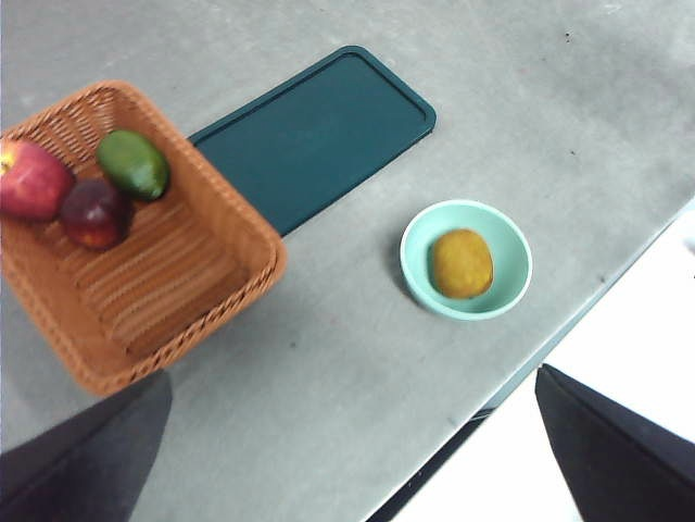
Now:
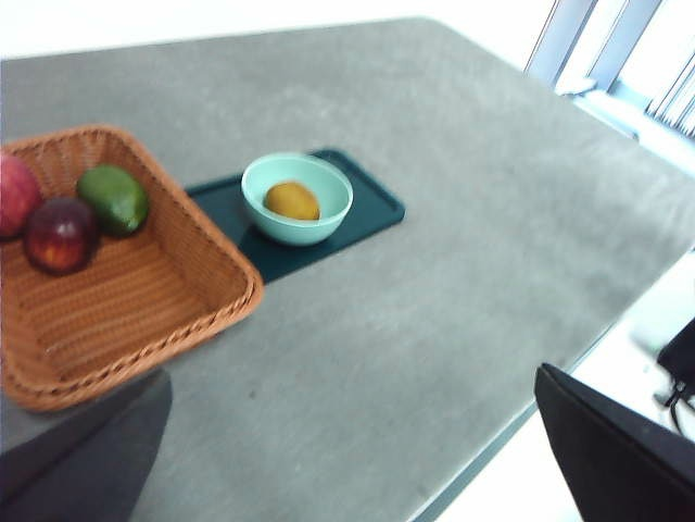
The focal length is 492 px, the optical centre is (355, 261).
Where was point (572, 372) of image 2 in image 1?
[612, 287]
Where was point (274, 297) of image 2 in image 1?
[303, 243]
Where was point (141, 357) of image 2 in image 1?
[185, 340]
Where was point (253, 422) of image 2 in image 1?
[296, 372]
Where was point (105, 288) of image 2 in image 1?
[147, 256]
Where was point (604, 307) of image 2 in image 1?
[659, 206]
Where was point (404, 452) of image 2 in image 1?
[434, 388]
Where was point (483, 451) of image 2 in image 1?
[512, 380]
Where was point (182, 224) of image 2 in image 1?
[203, 186]
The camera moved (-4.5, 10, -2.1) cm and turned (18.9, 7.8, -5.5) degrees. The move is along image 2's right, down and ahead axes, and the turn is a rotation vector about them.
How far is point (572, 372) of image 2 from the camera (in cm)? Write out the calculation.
Same point in image 1: (612, 287)
Lens distortion: small
Corrected for the turn = (612, 287) rotated by (-18.9, -7.8, 5.5) degrees = (537, 475)
Shift in y = 475 - 372 = 103 px
Pixels from centre = 475 - 261 = 214 px
Depth = (focal length · move down - pixels from centre · move ahead) / shift = (492 · 10 - 214 · (-2.1)) / 103 = (4920 - (-449.4)) / 103 = 5369.4 / 103 = 52.1 cm
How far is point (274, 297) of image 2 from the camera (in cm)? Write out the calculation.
Same point in image 1: (303, 243)
Lens distortion: small
Corrected for the turn = (303, 243) rotated by (-18.9, -7.8, 5.5) degrees = (224, 402)
Shift in y = 402 - 297 = 105 px
Pixels from centre = 402 - 261 = 141 px
Depth = (focal length · move down - pixels from centre · move ahead) / shift = (492 · 10 - 141 · (-2.1)) / 105 = (4920 - (-296.1)) / 105 = 5216.1 / 105 = 49.7 cm
